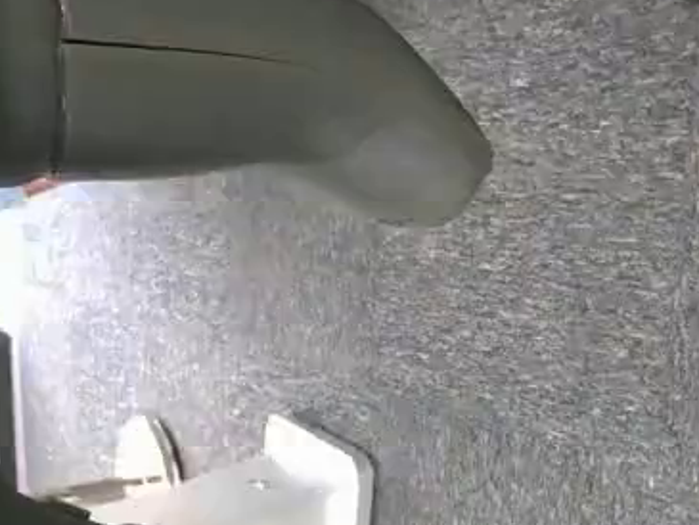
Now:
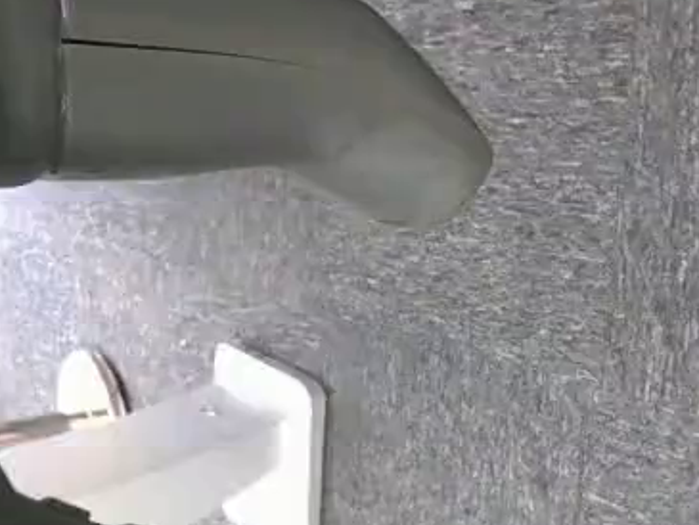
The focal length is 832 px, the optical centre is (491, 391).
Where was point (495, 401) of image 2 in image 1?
[545, 482]
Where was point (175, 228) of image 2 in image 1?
[234, 300]
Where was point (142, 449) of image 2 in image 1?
[188, 520]
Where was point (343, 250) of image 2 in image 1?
[395, 323]
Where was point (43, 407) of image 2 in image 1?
[102, 471]
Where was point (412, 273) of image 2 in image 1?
[463, 348]
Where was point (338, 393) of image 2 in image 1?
[385, 468]
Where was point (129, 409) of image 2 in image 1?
[183, 477]
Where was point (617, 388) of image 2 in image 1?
[673, 472]
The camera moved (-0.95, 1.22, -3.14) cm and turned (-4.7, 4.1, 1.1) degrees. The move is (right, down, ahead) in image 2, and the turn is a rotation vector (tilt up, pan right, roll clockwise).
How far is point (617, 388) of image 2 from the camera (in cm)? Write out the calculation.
Same point in image 1: (673, 472)
Lens distortion: small
With the camera's turn undone = (673, 472) rotated by (4.7, -4.1, -1.1) degrees = (612, 400)
Parallax in y = 400 - 388 = 12 px
Pixels from centre = 400 - 391 = 9 px
Depth = (focal length * move down - pixels from centre * move ahead) / parallax = (832 * 1.22 - 9 * (-3.14)) / 12 = (1015.04 - (-28.26)) / 12 = 1043.3 / 12 = 86.9 cm
